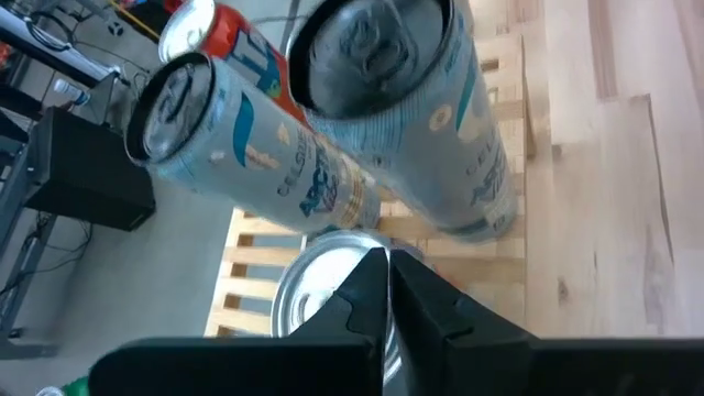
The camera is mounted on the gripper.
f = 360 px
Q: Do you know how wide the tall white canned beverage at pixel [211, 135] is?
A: 50mm
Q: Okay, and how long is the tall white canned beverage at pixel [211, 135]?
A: 145mm
